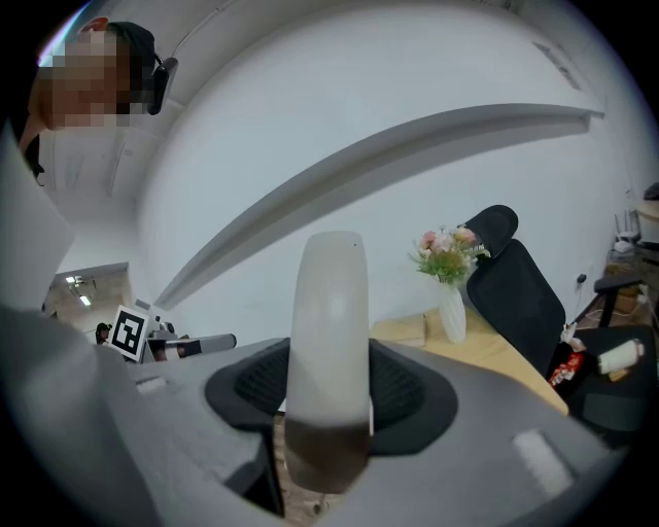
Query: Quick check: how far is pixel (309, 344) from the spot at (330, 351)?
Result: 1.3 centimetres
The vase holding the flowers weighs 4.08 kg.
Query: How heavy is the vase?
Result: 4.08 kg
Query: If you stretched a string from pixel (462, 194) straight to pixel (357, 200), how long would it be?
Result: 49.4 centimetres
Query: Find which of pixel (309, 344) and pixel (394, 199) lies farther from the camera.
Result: pixel (394, 199)
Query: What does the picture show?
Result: A fisheye view of a white-walled room with a vase of flowers on a light wooden surface, black mesh chairs, a black and white marker panel and a person in a cap at the upper left.
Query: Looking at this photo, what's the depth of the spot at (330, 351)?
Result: 8.7 centimetres
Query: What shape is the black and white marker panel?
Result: Square
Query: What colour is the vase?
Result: White
